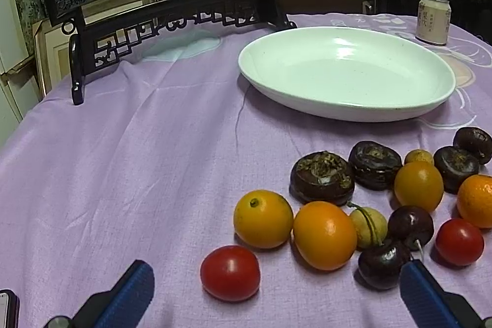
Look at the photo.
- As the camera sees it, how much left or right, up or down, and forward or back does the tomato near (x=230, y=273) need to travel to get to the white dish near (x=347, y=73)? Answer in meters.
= right: 0.112, up: 0.176, forward: 0.211
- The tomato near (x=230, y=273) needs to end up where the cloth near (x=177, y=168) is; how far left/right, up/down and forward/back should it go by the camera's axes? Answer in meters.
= left: 0.059, up: 0.054, forward: 0.098
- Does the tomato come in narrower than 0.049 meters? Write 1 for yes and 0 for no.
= 1
